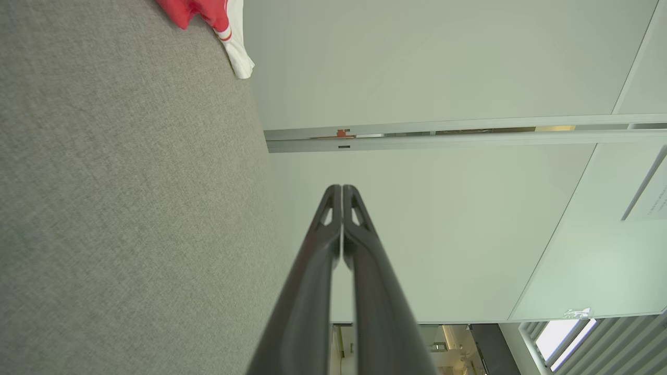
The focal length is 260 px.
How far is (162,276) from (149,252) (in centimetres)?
2.3

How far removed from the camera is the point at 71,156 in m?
0.127

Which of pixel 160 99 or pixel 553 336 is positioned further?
pixel 553 336

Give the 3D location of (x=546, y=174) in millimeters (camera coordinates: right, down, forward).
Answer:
(653, -7, 766)

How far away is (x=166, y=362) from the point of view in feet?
0.605

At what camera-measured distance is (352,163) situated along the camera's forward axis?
0.781 metres

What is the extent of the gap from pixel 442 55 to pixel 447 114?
5.99 inches

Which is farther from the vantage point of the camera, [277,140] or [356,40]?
[277,140]

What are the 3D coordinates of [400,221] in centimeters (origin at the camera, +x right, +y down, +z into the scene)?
(23.4, 15.8, 89.1)

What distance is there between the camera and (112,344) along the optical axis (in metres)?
0.145

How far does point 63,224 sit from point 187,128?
117 millimetres

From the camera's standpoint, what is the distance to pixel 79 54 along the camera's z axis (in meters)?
0.131

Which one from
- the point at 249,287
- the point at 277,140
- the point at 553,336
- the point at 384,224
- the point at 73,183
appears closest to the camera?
the point at 73,183

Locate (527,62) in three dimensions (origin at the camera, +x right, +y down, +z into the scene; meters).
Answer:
(0.473, -0.280, 0.610)

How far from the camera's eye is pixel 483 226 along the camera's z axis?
883 mm

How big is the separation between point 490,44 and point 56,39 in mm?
736

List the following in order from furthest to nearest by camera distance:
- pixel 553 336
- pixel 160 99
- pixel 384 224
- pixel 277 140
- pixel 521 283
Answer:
pixel 553 336
pixel 521 283
pixel 384 224
pixel 277 140
pixel 160 99

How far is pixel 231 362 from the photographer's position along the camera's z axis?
272mm

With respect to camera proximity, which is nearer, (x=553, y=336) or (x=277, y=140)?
(x=277, y=140)

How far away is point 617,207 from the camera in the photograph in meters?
0.820

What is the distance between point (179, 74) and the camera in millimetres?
210

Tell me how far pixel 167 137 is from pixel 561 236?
1.214 metres

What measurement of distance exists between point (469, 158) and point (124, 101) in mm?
799
